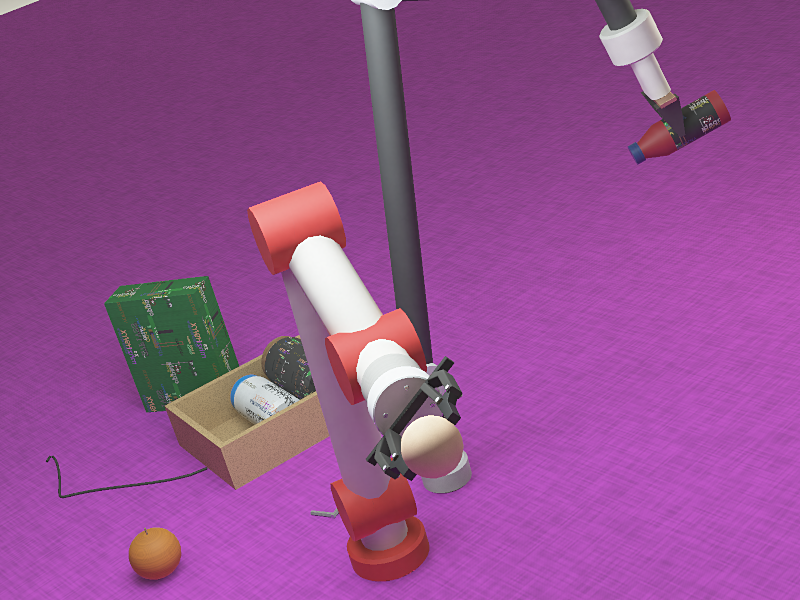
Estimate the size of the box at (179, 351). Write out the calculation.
Physical span ≈ 19.0 cm
Opposite edges: (153, 282), (194, 389)
Span in pixels = √((194 - 153)² + (389 - 282)²) = 115 px
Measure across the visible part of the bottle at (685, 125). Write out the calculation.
Physical span ≈ 14.3 cm
Opposite edges: (632, 156), (724, 104)
Span in pixels = √((724 - 632)² + (156 - 104)²) = 106 px
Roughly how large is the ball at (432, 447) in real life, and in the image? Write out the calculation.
Physical span ≈ 5.5 cm
Opposite edges: (432, 416), (432, 477)
Span in pixels = 477 - 416 = 61 px
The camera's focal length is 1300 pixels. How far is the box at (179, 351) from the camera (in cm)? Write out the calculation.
Depth = focal length · physical span / span in pixels = 1300 · 19.0 / 115 = 214.8 cm
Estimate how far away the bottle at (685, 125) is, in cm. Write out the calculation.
Depth = focal length · physical span / span in pixels = 1300 · 14.3 / 106 = 175.4 cm
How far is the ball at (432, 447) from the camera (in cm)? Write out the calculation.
Depth = focal length · physical span / span in pixels = 1300 · 5.5 / 61 = 117.2 cm
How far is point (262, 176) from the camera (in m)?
3.142
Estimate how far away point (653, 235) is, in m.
2.325
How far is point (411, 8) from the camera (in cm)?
428.8
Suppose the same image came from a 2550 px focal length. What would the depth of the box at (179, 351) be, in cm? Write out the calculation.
Depth = focal length · physical span / span in pixels = 2550 · 19.0 / 115 = 421.3 cm
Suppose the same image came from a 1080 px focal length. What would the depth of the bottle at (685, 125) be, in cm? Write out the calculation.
Depth = focal length · physical span / span in pixels = 1080 · 14.3 / 106 = 145.7 cm
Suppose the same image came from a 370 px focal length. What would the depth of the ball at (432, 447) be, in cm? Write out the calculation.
Depth = focal length · physical span / span in pixels = 370 · 5.5 / 61 = 33.4 cm
